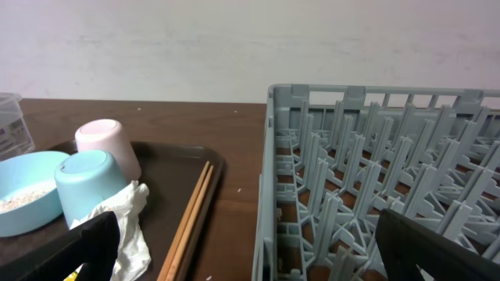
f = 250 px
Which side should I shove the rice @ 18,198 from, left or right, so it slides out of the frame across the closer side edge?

right

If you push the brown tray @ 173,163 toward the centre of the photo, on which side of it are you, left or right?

left

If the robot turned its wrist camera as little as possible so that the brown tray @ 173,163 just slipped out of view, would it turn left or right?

right

